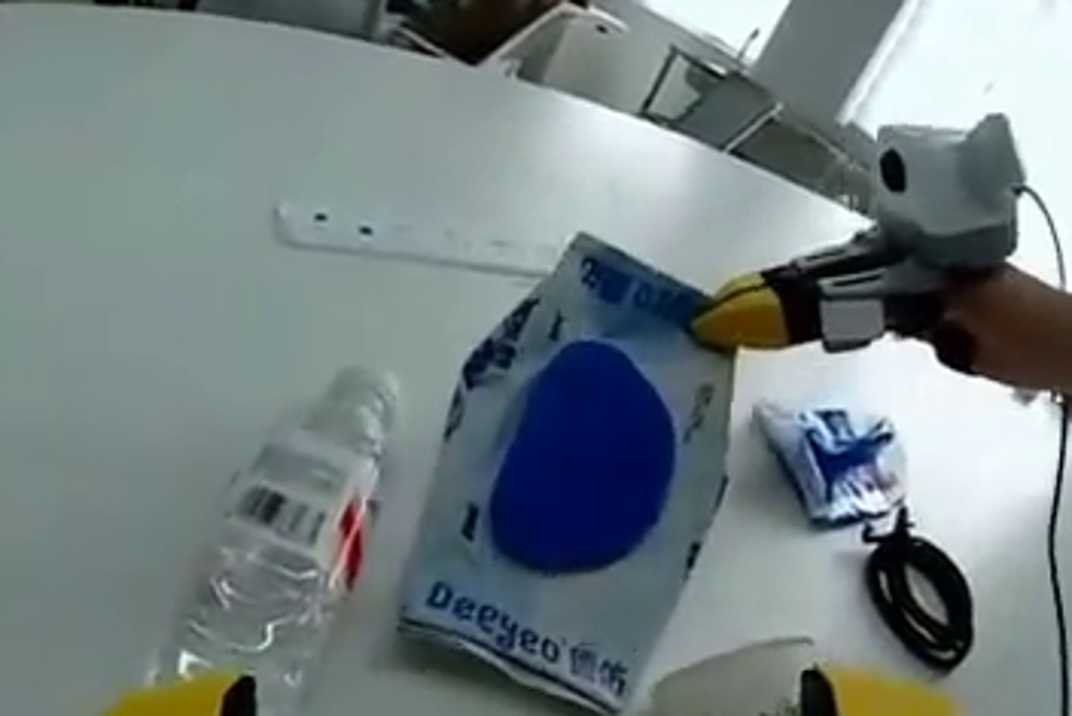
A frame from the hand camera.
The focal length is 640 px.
Measuring x from the photo's centre, increasing to the left, is the small blue-and-white packet at (832, 458)'s horizontal error positive or negative?
a. negative b. positive

a. negative

Is the x-value of the small blue-and-white packet at (832, 458) larger than that of the blue-and-white wipes pack at (577, 470) in the image?
a. no b. yes

b. yes

If you scatter-plot the objects' pixel coordinates on matplotlib's default y-up axes without inverting them, which of the flat white power strip at (430, 239) or the blue-and-white wipes pack at (577, 470) is plotted lower?
a. the blue-and-white wipes pack b. the flat white power strip

b. the flat white power strip

If a grayscale depth render shows close things white and distant things black, which would be whiter, the blue-and-white wipes pack at (577, 470) or the small blue-and-white packet at (832, 458)?
a. the blue-and-white wipes pack b. the small blue-and-white packet

a. the blue-and-white wipes pack

